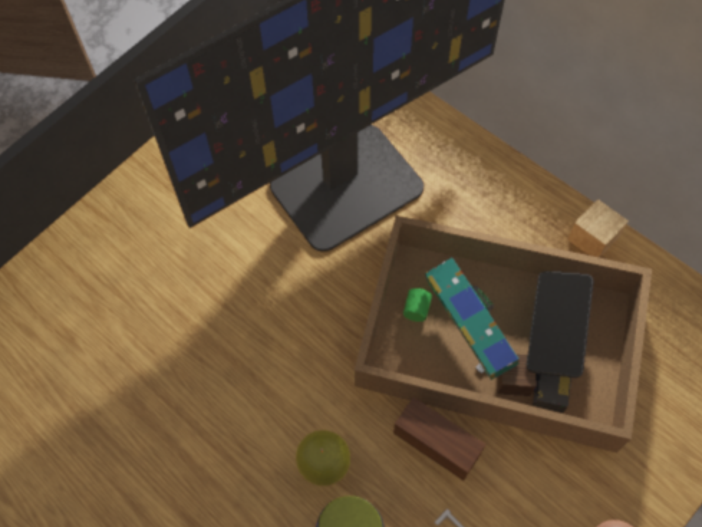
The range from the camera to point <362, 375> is 126 centimeters.
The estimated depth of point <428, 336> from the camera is 135 centimeters.
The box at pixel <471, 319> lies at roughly 127 centimeters from the camera.
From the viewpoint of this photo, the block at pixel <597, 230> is 136 centimeters away.
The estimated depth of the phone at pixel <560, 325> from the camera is 128 centimeters.
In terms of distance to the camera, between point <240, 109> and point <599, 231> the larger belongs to point <599, 231>.
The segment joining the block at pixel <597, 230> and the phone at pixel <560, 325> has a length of 18 centimeters.
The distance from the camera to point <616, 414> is 127 centimeters.
